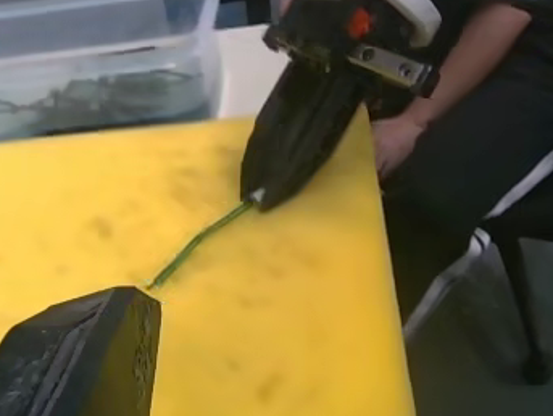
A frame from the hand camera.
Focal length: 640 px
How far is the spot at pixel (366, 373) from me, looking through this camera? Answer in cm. 20.9 centimeters
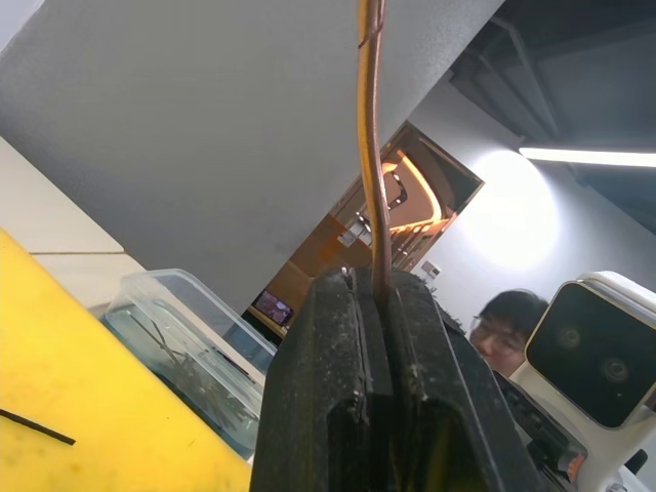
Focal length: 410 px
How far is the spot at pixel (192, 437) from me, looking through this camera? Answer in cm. 29.6 centimeters
